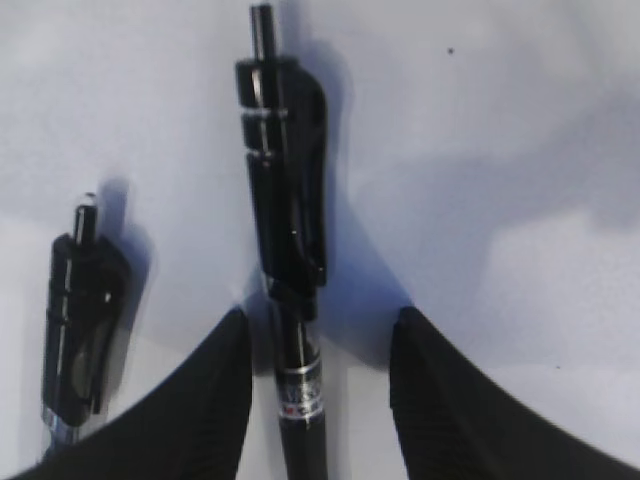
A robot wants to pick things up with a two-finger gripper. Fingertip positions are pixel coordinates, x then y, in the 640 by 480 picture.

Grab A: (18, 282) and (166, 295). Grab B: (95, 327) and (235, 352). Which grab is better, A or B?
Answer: A

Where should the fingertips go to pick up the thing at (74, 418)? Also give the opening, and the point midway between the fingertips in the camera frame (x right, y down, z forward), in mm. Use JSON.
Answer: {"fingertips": [[5, 322], [165, 356]], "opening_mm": 37, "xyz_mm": [-56, 28, 118]}

